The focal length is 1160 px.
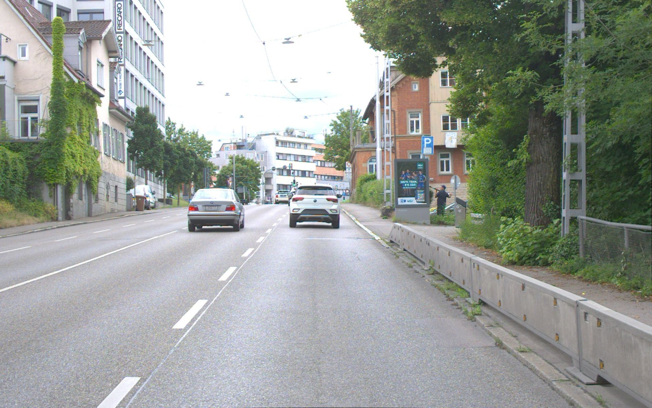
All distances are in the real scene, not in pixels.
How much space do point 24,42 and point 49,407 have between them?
5325 cm

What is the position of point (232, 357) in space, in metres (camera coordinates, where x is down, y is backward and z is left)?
(1.39, -10.30, 0.81)

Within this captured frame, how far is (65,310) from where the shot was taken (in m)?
13.8

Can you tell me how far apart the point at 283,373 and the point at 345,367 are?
609 millimetres

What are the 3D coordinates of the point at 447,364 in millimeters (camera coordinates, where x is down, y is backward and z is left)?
(1397, -9945, -1059)

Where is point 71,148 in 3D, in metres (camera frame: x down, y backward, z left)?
(-2.36, -53.70, 11.64)

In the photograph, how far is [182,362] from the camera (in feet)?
32.5

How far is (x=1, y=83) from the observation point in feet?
186

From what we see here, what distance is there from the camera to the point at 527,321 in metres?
11.5

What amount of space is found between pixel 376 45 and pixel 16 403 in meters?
19.3

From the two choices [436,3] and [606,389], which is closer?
[606,389]

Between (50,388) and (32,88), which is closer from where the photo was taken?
(50,388)

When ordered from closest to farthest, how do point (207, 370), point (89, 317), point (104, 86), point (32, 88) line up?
point (207, 370), point (89, 317), point (32, 88), point (104, 86)

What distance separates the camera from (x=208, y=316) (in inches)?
523

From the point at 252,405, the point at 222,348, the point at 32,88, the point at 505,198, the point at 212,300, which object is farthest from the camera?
the point at 32,88

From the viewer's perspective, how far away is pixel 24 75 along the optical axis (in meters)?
58.2

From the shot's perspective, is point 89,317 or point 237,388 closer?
point 237,388

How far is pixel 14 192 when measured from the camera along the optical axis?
49196 mm

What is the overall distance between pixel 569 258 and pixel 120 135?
53.0 meters

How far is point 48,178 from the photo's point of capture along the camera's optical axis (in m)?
53.7

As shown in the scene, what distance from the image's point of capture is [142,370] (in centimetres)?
949

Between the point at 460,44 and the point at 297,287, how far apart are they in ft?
22.9

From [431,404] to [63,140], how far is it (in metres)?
47.5
